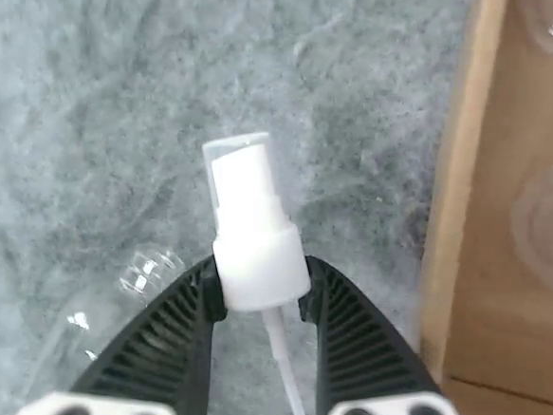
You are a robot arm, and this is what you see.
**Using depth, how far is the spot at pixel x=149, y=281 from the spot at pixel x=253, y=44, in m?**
0.106

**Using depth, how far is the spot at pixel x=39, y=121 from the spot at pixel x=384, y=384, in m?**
0.192

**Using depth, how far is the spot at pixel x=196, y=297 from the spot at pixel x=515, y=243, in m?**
0.106

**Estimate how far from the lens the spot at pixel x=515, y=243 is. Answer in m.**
0.141

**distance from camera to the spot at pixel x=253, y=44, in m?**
0.171

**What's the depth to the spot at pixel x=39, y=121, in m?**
0.202

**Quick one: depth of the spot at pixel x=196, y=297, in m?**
0.107

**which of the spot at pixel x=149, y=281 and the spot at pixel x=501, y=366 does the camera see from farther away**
spot at pixel x=149, y=281

